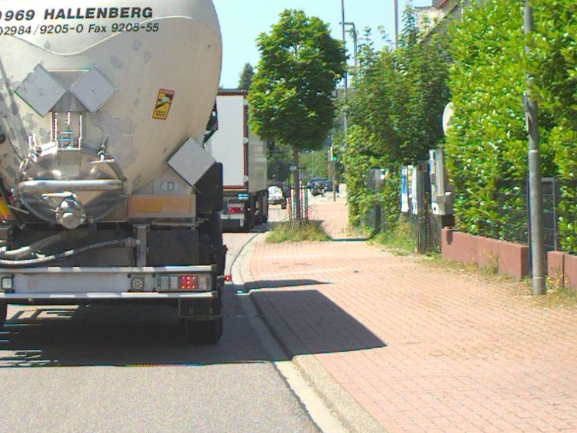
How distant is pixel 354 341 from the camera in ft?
71.0

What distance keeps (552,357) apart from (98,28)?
14.3ft

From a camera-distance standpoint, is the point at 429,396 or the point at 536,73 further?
the point at 536,73

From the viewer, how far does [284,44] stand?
54388 millimetres

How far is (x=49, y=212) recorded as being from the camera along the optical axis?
19640 mm

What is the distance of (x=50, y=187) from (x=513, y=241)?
1579 cm

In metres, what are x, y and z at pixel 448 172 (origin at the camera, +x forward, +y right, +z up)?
(44.22, 2.87, 0.78)

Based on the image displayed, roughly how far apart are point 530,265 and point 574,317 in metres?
8.97

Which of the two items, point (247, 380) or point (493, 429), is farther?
point (247, 380)

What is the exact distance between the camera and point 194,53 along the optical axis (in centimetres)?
1938

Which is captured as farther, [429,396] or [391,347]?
[391,347]

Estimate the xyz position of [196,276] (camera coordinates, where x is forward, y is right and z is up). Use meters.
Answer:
(19.13, -0.72, -0.47)

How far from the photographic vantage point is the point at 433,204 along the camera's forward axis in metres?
46.0

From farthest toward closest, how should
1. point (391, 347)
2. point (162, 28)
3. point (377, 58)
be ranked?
1. point (377, 58)
2. point (391, 347)
3. point (162, 28)

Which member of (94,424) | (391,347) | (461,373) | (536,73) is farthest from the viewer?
(536,73)

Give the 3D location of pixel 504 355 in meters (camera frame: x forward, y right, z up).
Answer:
(19.22, 1.69, -1.08)

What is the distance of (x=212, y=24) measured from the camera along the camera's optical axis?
19.4 metres

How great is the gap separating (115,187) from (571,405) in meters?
5.03

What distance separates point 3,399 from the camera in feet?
55.5

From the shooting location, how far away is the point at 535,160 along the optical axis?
31.1m

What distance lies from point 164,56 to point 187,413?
4.37m

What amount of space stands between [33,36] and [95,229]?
3.07 meters

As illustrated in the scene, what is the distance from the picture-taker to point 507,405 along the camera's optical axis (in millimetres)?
15303
